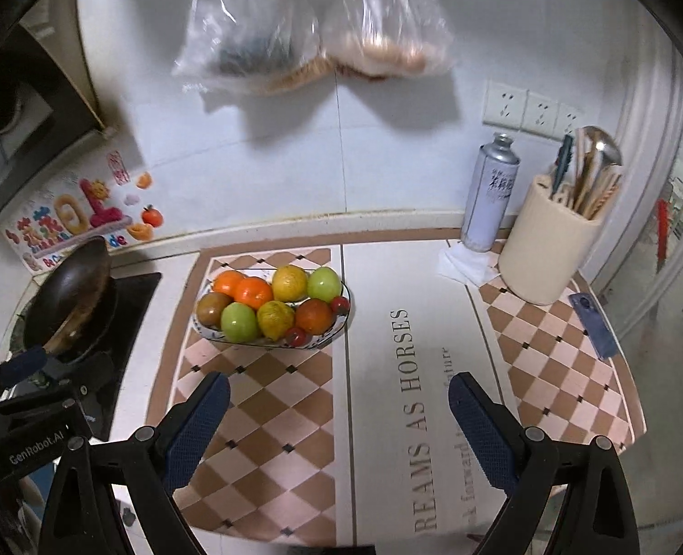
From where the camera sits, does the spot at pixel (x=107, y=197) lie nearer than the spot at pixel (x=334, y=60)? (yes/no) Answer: No
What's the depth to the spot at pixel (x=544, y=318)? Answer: 42.3 centimetres
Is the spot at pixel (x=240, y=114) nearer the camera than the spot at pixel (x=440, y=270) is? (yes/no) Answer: Yes
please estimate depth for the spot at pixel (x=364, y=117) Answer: 43.0 centimetres
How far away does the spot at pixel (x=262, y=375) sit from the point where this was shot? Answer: 39.6 centimetres
